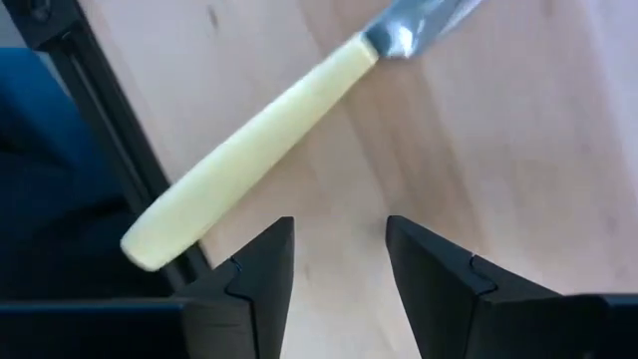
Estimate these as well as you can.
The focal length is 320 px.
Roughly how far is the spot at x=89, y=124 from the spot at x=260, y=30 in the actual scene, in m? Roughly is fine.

0.07 meters

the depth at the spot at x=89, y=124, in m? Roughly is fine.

0.11 meters

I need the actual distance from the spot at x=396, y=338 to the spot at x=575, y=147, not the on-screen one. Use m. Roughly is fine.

0.08 meters

